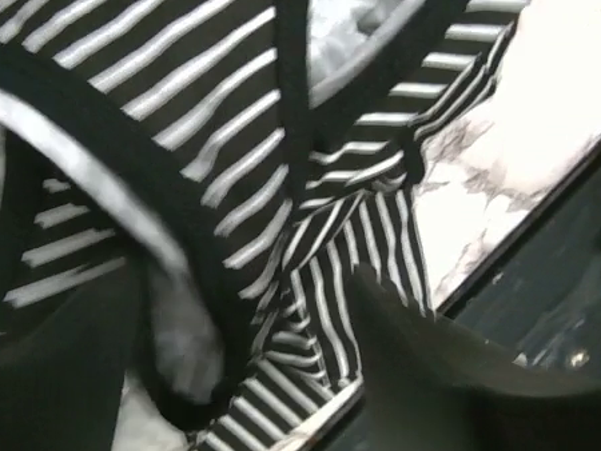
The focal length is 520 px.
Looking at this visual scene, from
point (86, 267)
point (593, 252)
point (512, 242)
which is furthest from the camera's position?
point (593, 252)

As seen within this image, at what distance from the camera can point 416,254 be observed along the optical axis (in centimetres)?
24.9

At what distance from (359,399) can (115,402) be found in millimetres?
46

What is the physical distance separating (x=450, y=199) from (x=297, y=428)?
140mm

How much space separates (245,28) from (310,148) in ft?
0.121

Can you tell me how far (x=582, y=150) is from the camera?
1.043 ft

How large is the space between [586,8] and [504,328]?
0.196m

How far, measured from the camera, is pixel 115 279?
0.125m

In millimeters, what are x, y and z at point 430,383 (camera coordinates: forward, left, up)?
(70, -17, -21)

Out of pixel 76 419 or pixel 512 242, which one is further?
pixel 512 242

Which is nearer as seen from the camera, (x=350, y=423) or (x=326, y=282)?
(x=326, y=282)

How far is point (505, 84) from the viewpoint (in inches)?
11.51

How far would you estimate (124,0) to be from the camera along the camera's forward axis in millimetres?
124

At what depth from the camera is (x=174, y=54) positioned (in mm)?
127

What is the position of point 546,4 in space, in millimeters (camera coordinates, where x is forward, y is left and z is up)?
(302, -141, 127)

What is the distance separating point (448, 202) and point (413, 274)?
54 millimetres

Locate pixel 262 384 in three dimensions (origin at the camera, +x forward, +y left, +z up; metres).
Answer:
(0.232, 0.017, -0.070)

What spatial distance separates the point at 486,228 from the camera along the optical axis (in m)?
0.291

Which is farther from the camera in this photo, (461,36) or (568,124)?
(568,124)

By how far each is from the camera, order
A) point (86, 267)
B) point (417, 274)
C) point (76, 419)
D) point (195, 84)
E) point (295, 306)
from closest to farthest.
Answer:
point (76, 419) < point (195, 84) < point (86, 267) < point (295, 306) < point (417, 274)

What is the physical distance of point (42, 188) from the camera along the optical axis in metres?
0.136

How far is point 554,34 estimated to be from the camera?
0.305 m

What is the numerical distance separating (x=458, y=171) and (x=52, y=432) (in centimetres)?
24.9
